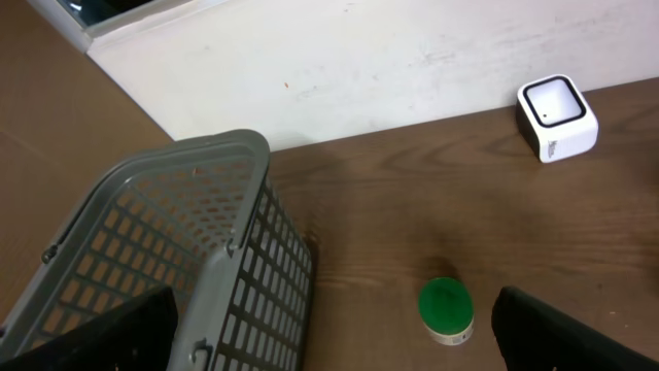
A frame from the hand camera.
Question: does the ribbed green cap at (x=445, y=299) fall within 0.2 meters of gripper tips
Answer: No

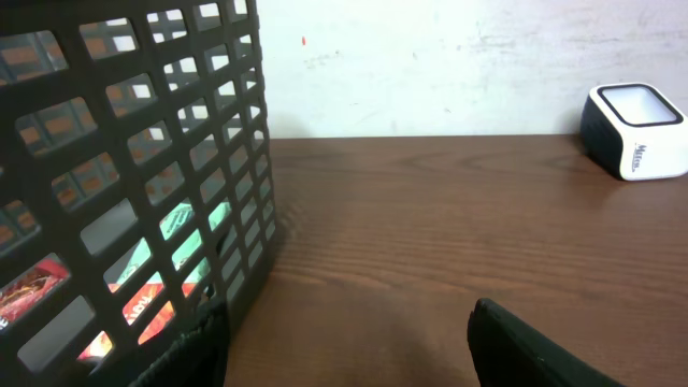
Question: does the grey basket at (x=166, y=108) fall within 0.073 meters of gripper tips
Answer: No

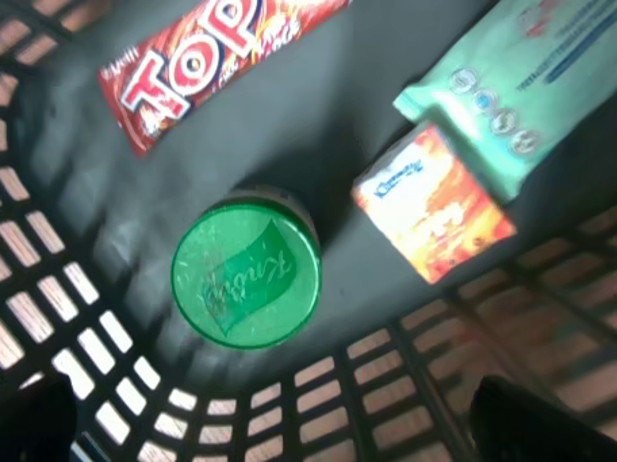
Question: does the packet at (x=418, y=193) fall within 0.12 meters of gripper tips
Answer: No

